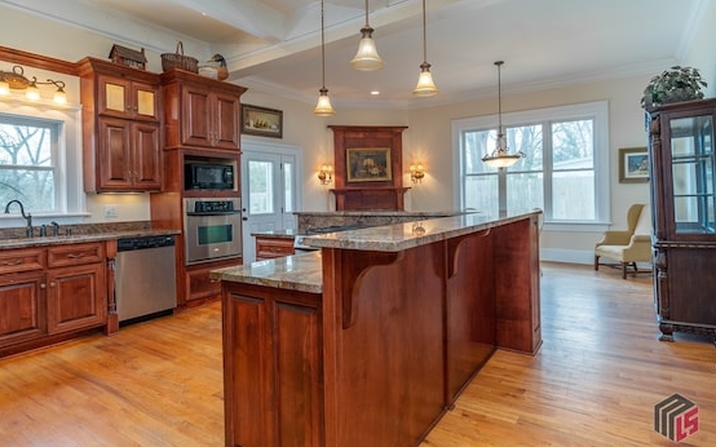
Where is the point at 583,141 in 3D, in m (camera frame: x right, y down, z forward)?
(3.57, -1.31, 6.56)

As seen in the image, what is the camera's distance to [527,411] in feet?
7.41

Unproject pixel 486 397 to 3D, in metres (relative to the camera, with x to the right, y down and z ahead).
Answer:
(0.75, 1.02, 2.43)

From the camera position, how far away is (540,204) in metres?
6.97

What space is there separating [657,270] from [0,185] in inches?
221

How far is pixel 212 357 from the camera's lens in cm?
306

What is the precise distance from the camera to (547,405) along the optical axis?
2323 mm

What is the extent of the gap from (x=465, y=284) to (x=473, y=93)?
5.59 meters

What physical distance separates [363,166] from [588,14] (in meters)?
4.26

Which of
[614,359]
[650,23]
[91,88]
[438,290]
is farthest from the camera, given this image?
[650,23]

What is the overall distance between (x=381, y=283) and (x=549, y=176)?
20.0 ft

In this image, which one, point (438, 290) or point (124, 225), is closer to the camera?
point (438, 290)

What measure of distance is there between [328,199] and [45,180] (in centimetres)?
449

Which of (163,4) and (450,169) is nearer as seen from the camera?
(163,4)

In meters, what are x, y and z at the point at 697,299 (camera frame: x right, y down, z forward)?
(2.58, 0.57, 3.20)

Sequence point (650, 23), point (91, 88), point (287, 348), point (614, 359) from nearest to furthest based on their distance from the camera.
point (287, 348) < point (614, 359) < point (91, 88) < point (650, 23)

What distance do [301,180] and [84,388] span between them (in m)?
4.83

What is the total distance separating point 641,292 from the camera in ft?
15.7

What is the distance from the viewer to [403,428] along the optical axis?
6.04ft

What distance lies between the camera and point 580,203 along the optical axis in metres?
6.65

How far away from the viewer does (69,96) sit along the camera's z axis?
3802 mm

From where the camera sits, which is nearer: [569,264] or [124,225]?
[124,225]

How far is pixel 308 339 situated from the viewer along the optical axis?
1.48 metres
